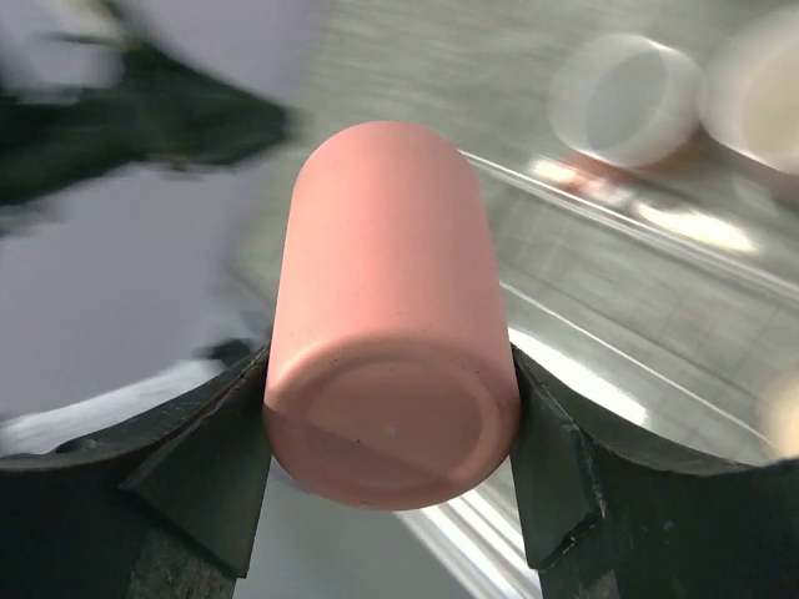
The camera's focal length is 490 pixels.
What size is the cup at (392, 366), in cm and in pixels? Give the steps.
Real size ~ 12.1 cm
Edge pixels: (392, 121), (392, 509)
Size in the image = 509 - 121 = 388 px
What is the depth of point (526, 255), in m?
0.472
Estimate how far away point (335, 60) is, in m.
0.664
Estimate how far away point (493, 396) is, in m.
0.112
